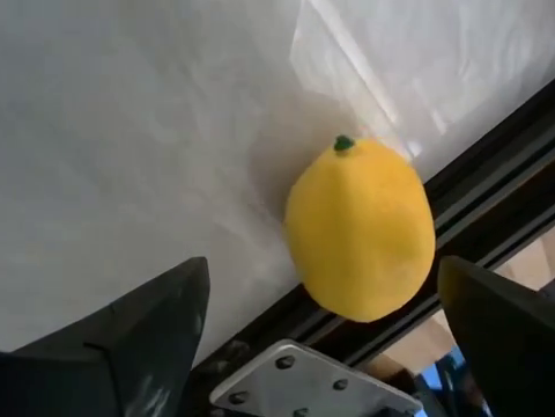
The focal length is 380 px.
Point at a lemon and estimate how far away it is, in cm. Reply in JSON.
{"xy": [360, 229], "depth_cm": 10.1}
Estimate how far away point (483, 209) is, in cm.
15.2
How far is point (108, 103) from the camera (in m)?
0.098
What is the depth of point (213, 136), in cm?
11.3
